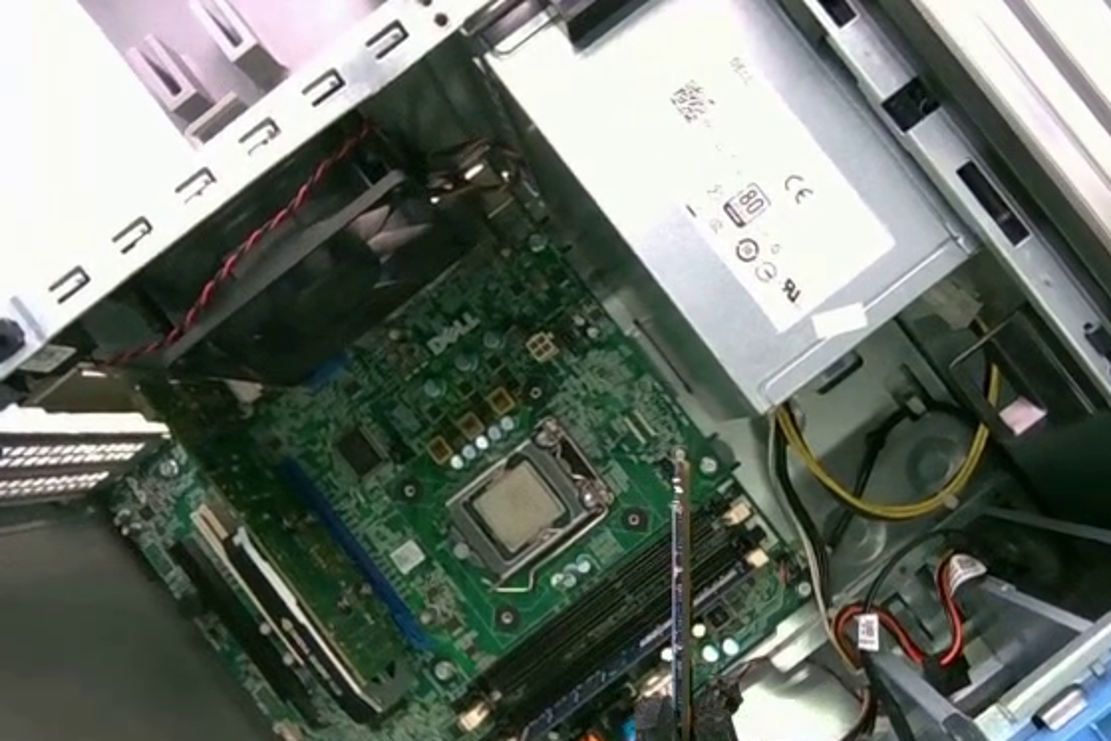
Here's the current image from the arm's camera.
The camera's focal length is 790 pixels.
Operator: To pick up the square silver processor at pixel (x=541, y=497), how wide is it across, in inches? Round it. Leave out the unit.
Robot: 2
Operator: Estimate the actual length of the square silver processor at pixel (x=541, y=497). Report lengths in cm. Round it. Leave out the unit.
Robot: 7
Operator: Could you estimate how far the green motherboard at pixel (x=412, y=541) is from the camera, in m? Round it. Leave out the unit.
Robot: 0.37
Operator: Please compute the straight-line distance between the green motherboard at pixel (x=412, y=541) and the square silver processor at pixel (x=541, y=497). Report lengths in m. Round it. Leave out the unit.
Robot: 0.07
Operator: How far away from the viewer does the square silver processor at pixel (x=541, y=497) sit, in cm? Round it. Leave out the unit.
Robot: 36
